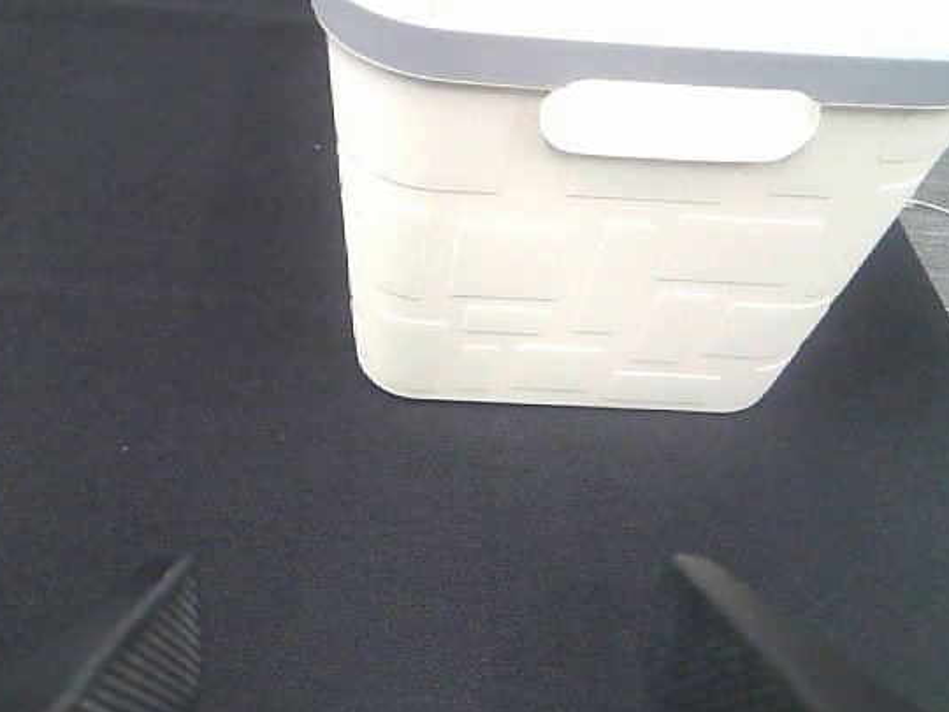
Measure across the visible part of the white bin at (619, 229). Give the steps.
Actual size: about 20.8 cm
Edges: (343, 206), (904, 206)
Size in pixels = 904 - 343 = 561 px
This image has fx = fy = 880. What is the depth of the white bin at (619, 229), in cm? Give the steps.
Depth = focal length * actual size / size in pixels = 880 * 20.8 / 561 = 32.6 cm
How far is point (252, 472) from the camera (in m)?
0.415
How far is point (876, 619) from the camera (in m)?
0.390
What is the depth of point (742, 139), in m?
0.291
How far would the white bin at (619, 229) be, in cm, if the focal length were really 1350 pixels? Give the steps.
Depth = focal length * actual size / size in pixels = 1350 * 20.8 / 561 = 50.1 cm
